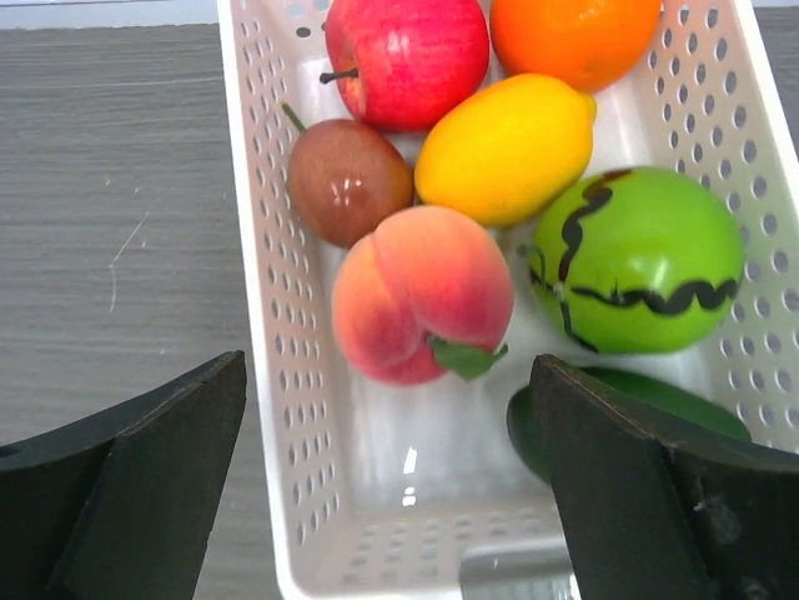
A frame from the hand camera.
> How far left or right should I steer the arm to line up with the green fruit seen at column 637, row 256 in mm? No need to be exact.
93 right
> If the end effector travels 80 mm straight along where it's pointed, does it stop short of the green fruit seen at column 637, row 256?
No
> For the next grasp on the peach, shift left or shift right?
right
